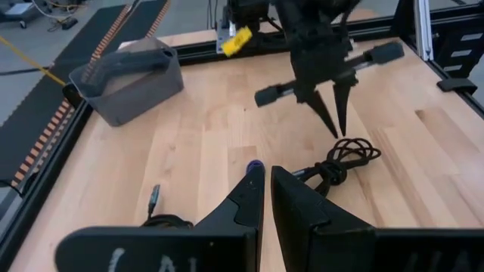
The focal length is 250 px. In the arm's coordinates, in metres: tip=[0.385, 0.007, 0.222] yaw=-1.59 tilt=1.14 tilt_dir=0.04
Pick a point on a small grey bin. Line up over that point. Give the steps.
Small grey bin: pixel (118, 95)
Spot straight below the gripper: below the picture
Error right in the picture ≈ -0.264 m
Error up in the picture ≈ 0.312 m
Picture right, in the arm's axes = (cos(yaw), sin(yaw)) = (cos(-1.59), sin(-1.59)) = (-0.019, -1.000)
Picture up, in the arm's axes = (-sin(yaw), cos(yaw)) = (1.000, -0.019)
Move = error right × picture right + error up × picture up = -0.264 × (-0.019, -1.000) + 0.312 × (1.000, -0.019) = (0.317, 0.258) m
Target = tip + move = (0.385, 0.007) + (0.317, 0.258) = (0.702, 0.265) m
Length of the move = √(0.317² + 0.258²) = 0.409 m
Lined up already (within 0.02 m)? 0.409 ≥ 0.02, so no
